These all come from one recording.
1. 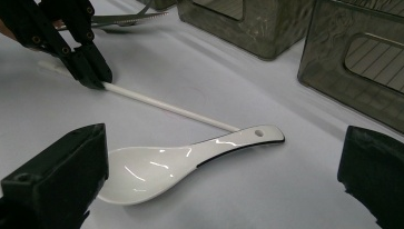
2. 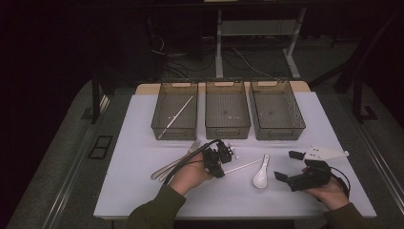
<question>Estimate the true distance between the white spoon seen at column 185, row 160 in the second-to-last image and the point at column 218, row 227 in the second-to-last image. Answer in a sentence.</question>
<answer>The white spoon seen at column 185, row 160 in the second-to-last image and the point at column 218, row 227 in the second-to-last image are 0.046 m apart.</answer>
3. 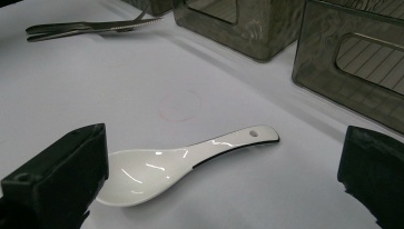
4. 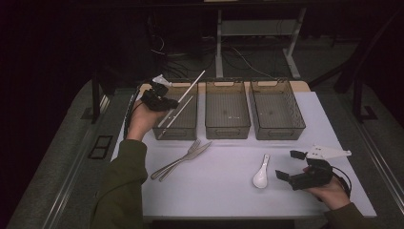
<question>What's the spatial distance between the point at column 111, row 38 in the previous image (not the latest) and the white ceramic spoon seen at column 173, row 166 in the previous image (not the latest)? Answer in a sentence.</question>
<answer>The direct distance between the point at column 111, row 38 in the previous image (not the latest) and the white ceramic spoon seen at column 173, row 166 in the previous image (not the latest) works out to 0.230 m.</answer>
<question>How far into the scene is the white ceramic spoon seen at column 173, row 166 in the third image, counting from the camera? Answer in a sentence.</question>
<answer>The white ceramic spoon seen at column 173, row 166 in the third image appears at a camera distance of 0.165 m.</answer>
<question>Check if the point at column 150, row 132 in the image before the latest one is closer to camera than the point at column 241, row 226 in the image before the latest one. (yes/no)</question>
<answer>No.</answer>
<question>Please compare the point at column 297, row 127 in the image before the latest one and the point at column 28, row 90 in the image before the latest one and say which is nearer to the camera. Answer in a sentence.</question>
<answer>Of the point at column 297, row 127 in the image before the latest one and the point at column 28, row 90 in the image before the latest one, the lower depth value goes to the point at column 297, row 127 in the image before the latest one.</answer>
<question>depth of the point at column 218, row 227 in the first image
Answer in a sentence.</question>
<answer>The picture puts the point at column 218, row 227 in the first image at a depth of 0.141 m.</answer>
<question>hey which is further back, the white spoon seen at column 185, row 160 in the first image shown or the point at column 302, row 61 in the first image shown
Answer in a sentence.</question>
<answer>From the camera's viewpoint, the farther of the white spoon seen at column 185, row 160 in the first image shown and the point at column 302, row 61 in the first image shown is the point at column 302, row 61 in the first image shown.</answer>
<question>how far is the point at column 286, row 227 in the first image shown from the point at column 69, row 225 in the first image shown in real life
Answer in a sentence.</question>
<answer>The point at column 286, row 227 in the first image shown lies at a distance from the point at column 69, row 225 in the first image shown of about 0.116 m.</answer>
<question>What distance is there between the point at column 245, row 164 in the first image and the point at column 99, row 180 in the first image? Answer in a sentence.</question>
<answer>The point at column 245, row 164 in the first image and the point at column 99, row 180 in the first image sit about 0.109 m from each other.</answer>
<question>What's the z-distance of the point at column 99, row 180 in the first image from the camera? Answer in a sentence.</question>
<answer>The point at column 99, row 180 in the first image appears at a camera distance of 0.079 m.</answer>
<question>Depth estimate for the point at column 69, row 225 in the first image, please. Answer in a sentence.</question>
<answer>Relative to the camera, the point at column 69, row 225 in the first image sits at a depth of 0.065 m.</answer>
